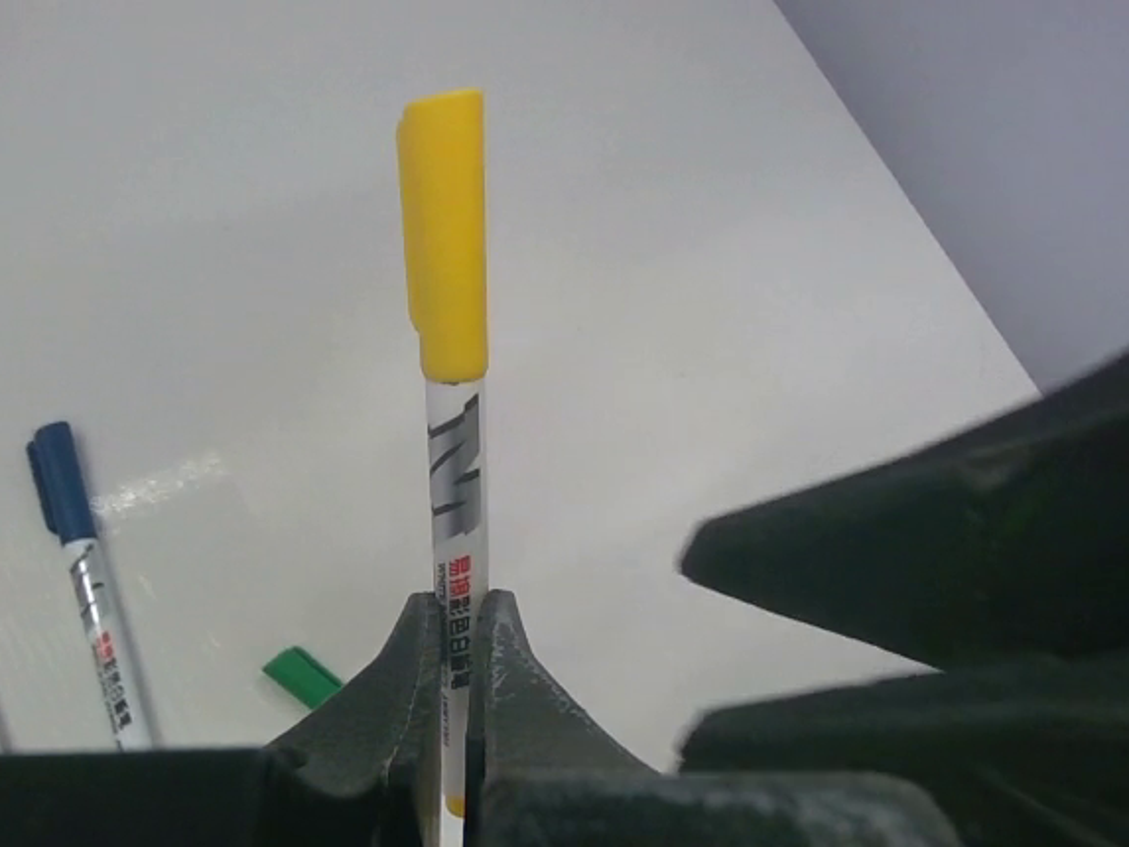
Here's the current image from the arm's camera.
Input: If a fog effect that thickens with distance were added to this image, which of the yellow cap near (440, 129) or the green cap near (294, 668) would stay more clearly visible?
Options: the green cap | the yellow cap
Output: the yellow cap
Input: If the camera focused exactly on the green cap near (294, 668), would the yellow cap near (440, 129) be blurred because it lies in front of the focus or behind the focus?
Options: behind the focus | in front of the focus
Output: in front of the focus
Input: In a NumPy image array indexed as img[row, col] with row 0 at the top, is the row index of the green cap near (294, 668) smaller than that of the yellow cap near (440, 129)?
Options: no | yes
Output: no
